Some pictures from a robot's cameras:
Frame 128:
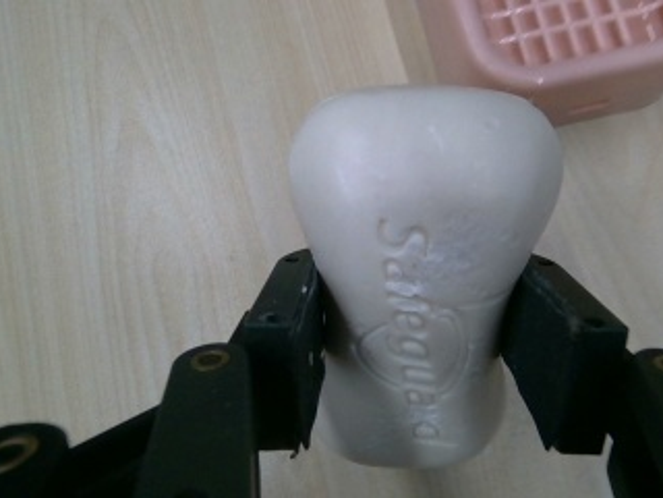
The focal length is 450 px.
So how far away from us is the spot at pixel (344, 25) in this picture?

Around 17.0 centimeters.

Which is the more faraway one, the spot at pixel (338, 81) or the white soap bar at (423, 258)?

The spot at pixel (338, 81).

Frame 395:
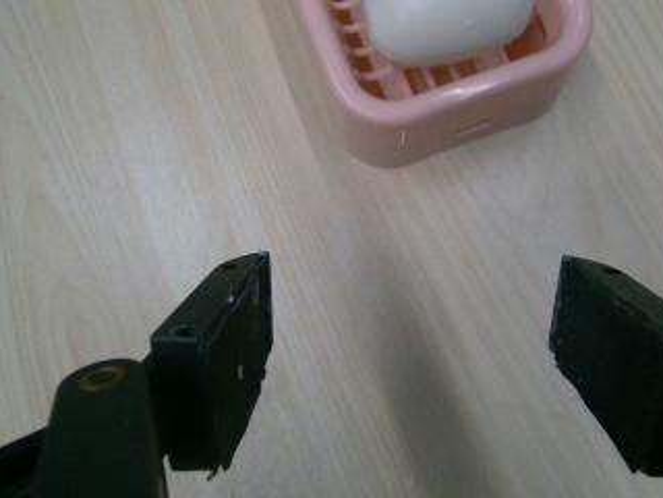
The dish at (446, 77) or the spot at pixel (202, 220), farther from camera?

The spot at pixel (202, 220).

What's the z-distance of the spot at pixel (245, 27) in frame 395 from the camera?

Around 17.9 centimeters.

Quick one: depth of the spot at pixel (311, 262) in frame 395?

Around 16.1 centimeters.

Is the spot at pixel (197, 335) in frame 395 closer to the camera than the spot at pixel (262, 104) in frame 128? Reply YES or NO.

YES.

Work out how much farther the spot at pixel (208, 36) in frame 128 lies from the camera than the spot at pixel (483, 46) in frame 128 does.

Around 4.4 centimeters.

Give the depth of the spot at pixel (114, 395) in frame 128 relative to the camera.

Around 15.7 centimeters.

